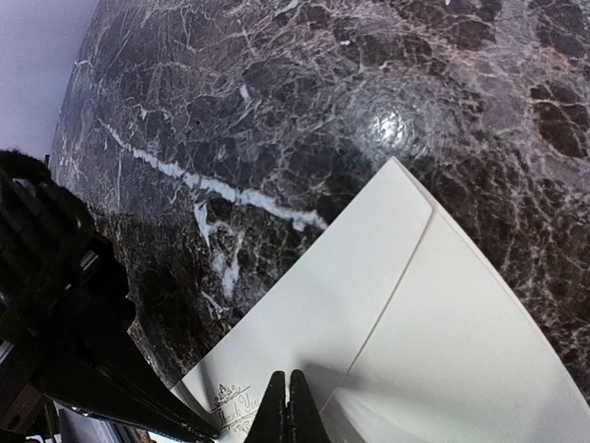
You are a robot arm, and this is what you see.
what's the real distance pixel (159, 50) to the emblem seen at (235, 410) 20.7 cm
Give an estimate of the distance between pixel (205, 60) and pixel (221, 381). 14.8 cm
Looking at this photo, would you say pixel (159, 50) is nearer to the camera than the emblem seen at (235, 410)? no
Does pixel (218, 125) sit beyond the 8 cm mark from the camera? yes
What's the distance from my viewpoint to pixel (97, 162)? 23.4 cm
Estimate depth: pixel (221, 381). 12.1 cm
Depth reading at pixel (205, 60)? 13.7 cm
Does pixel (483, 223) fall at a range of less than 4.2 cm from the camera? no
